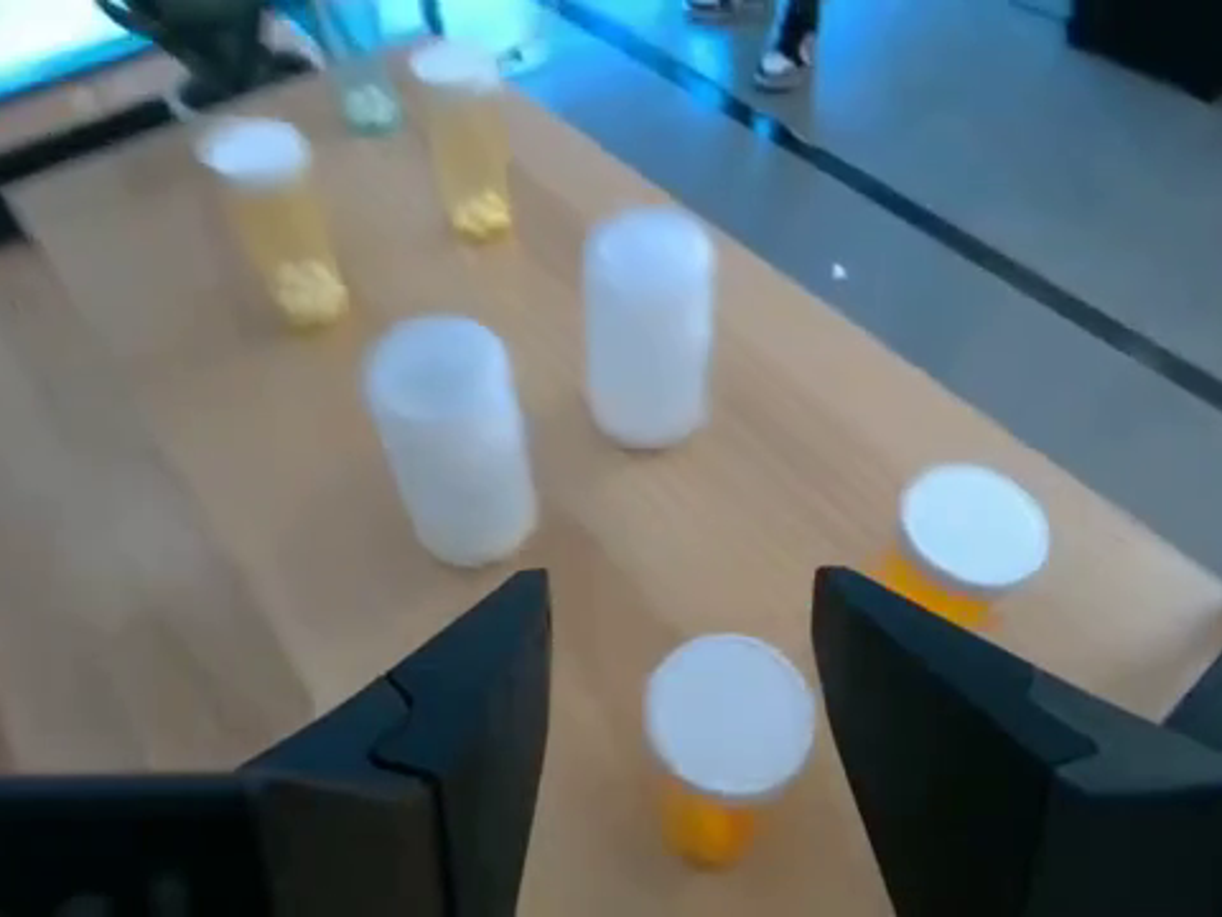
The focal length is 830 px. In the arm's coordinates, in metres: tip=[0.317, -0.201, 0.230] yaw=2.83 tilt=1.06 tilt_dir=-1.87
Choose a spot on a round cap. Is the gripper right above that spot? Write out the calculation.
Round cap: pixel (729, 691)
Spot straight below the gripper: (689, 701)
Error right in the picture ≈ 0.006 m
Error up in the picture ≈ 0.002 m
Picture right, in the arm's axes = (cos(yaw), sin(yaw)) = (cos(2.83), sin(2.83)) = (-0.952, 0.307)
Picture up, in the arm's axes = (-sin(yaw), cos(yaw)) = (-0.307, -0.952)
Move = error right * picture right + error up * picture up = 0.006 * (-0.952, 0.307) + 0.002 * (-0.307, -0.952) = (-0.006, 0.000) m
Target = tip + move = (0.317, -0.201) + (-0.006, 0.000) = (0.311, -0.201) m
Length of the move = sqrt((-0.006)^2 + 0.000^2) = 0.006 m
Lined up (within 0.02 m)? 0.006 < 0.02, so yes
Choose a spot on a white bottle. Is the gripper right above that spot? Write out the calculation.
White bottle: pixel (647, 250)
Spot straight below the gripper: (689, 701)
Error right in the picture ≈ -0.005 m
Error up in the picture ≈ 0.113 m
Picture right, in the arm's axes = (cos(yaw), sin(yaw)) = (cos(2.83), sin(2.83)) = (-0.952, 0.307)
Picture up, in the arm's axes = (-sin(yaw), cos(yaw)) = (-0.307, -0.952)
Move = error right * picture right + error up * picture up = -0.005 * (-0.952, 0.307) + 0.113 * (-0.307, -0.952) = (-0.030, -0.109) m
Target = tip + move = (0.317, -0.201) + (-0.030, -0.109) = (0.287, -0.310) m
Length of the move = sqrt((-0.030)^2 + (-0.109)^2) = 0.113 m
Lined up (within 0.02 m)? 0.113 >= 0.02, so no
